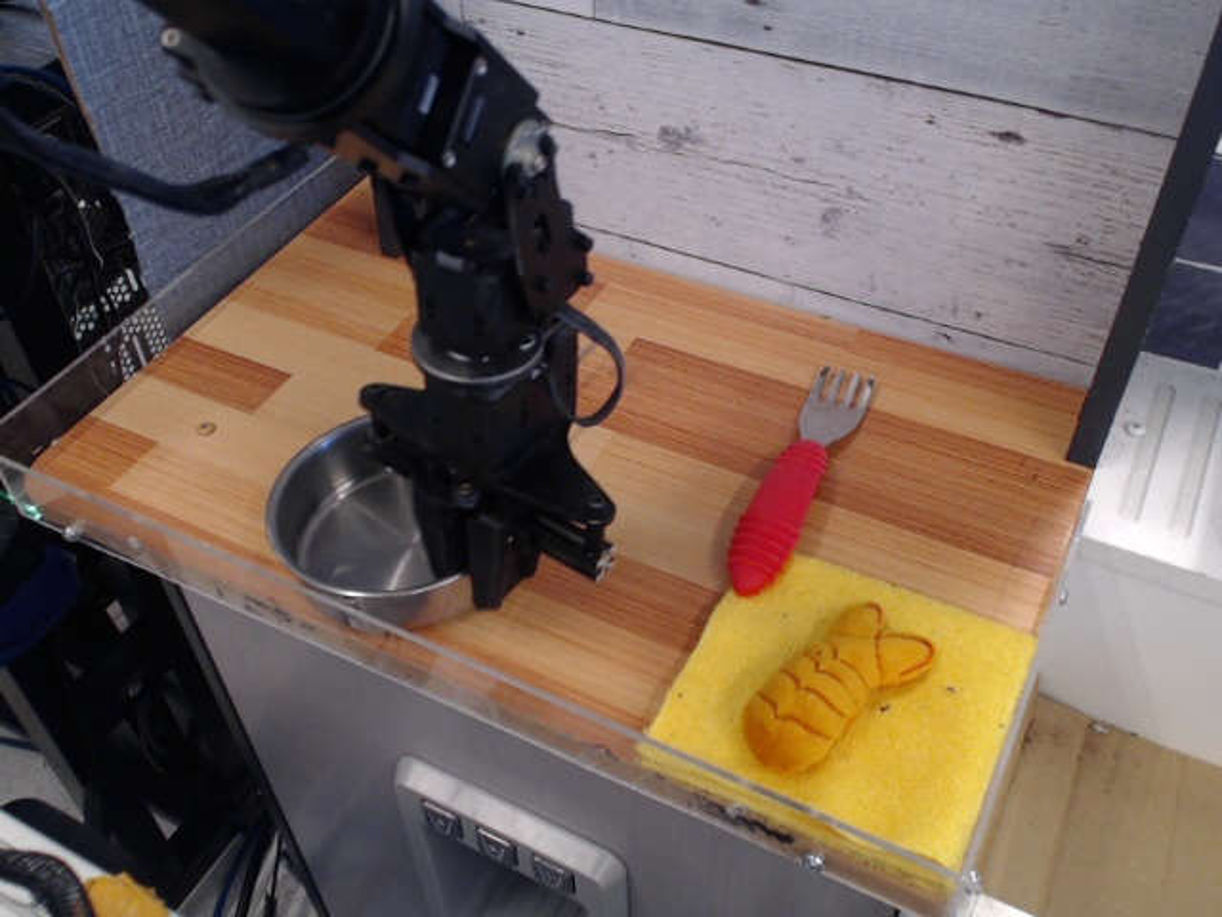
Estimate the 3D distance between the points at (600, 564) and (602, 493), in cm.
2.5
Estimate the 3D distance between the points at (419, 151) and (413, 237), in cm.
6.6
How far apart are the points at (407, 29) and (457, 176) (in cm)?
5.3
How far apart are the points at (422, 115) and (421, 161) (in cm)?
1.0
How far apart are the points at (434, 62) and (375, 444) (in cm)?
17.7
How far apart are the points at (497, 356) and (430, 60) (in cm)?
10.0
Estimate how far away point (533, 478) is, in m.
0.372
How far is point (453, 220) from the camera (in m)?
0.335
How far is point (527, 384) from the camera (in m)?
0.361
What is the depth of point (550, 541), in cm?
38.0
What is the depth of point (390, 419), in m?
0.389
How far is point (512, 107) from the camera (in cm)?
28.4
